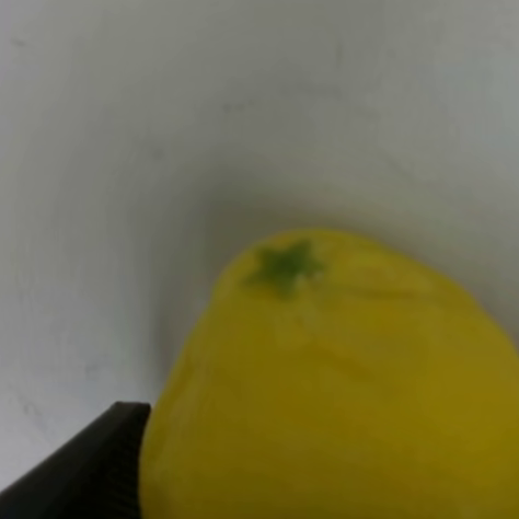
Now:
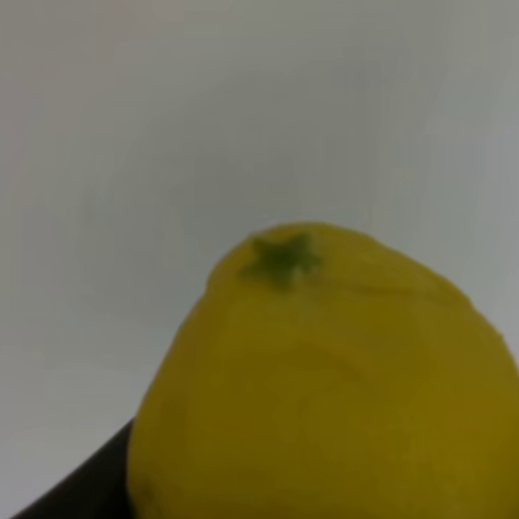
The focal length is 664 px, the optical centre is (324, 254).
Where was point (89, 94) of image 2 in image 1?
out of view
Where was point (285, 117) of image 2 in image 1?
out of view
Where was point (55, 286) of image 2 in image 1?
out of view
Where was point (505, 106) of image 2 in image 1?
out of view
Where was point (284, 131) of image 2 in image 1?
out of view
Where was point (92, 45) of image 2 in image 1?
out of view
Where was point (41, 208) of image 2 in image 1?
out of view
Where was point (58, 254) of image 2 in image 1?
out of view
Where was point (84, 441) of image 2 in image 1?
out of view
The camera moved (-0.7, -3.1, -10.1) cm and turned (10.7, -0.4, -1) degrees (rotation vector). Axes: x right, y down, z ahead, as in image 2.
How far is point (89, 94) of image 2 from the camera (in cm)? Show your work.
Same point in image 1: out of view, so can't triangulate
Depth by eye ≈ 18.7 cm
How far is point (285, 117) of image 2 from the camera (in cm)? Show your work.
Same point in image 1: out of view, so can't triangulate
Depth by eye ≈ 18.6 cm
